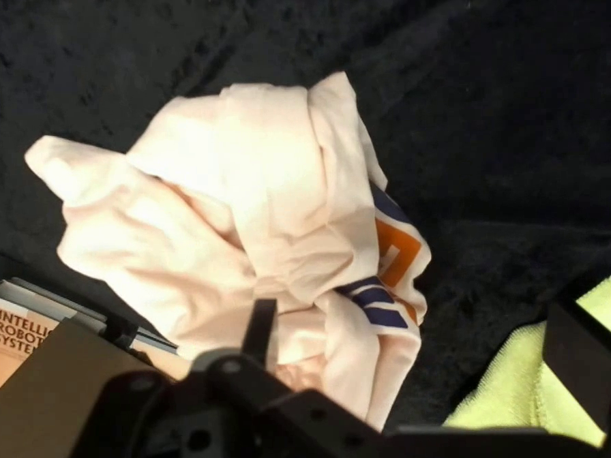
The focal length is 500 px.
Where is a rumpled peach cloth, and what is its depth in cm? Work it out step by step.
Pixel: (242, 224)
Endpoints: (131, 306), (412, 225)
Size in the image = sqrt((412 - 131)^2 + (306 - 225)^2) = 292 px
Real size ≈ 16.1 cm
Distance = focal length * real size / size in the image = 500 * 16.1 / 292 = 27.6 cm
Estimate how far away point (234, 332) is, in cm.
28.0
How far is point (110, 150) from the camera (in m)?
0.30
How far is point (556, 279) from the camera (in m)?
0.30
